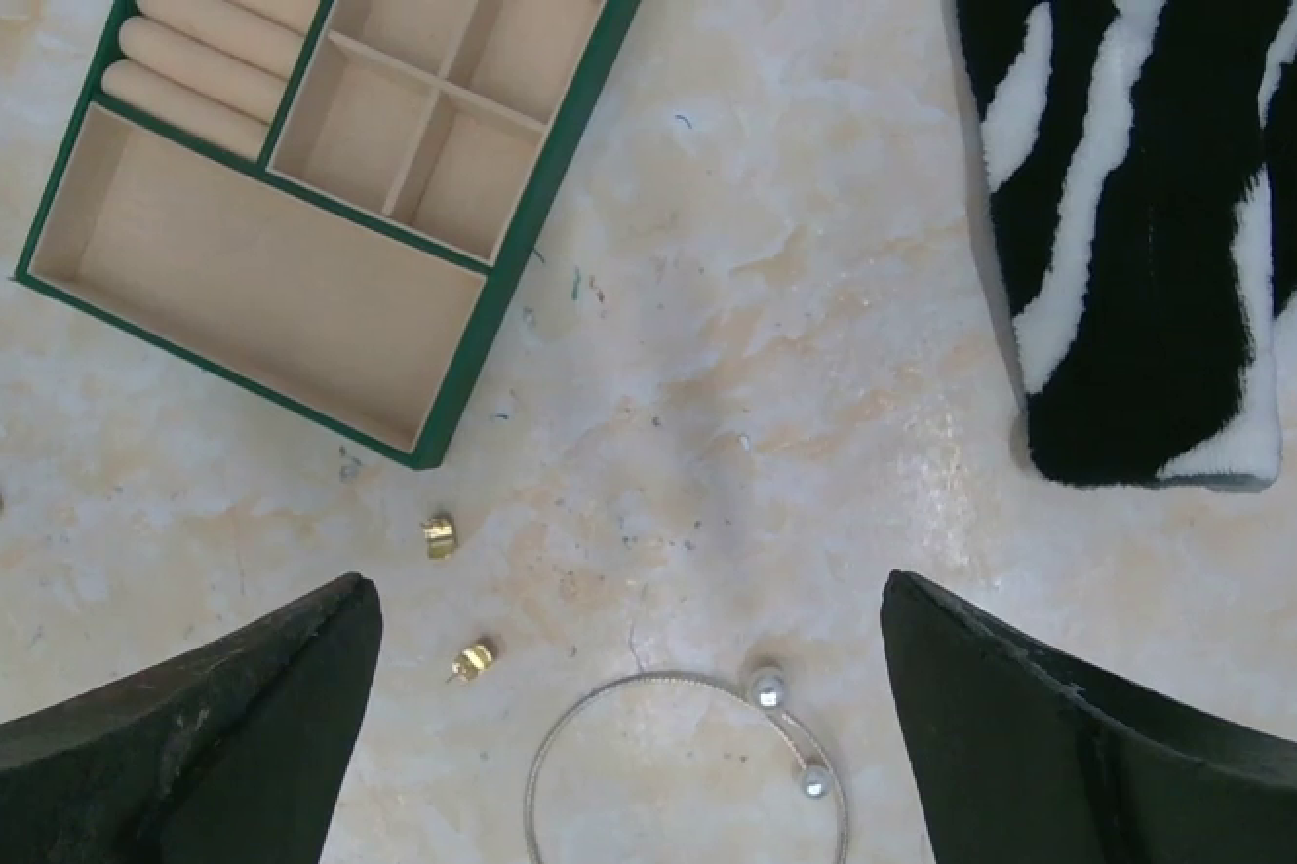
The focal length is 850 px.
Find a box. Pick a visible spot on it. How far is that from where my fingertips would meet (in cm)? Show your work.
Where the fingertips would meet: pixel (629, 590), depth: about 14.9 cm
Box: pixel (320, 145), depth: about 28.6 cm
Forward = object depth - fingertip depth = 28.6 - 14.9 = 13.7 cm
Right of the fingertips: about -10.9 cm
Down from the fingertips: about -13.2 cm
Total distance = sqrt(forward^2 + right^2 + down^2) = sqrt(13.7^2 + (-10.9)^2 + (-13.2)^2) = 21.9 cm
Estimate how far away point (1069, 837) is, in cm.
8.5
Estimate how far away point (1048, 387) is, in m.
0.258
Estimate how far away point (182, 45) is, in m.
0.274
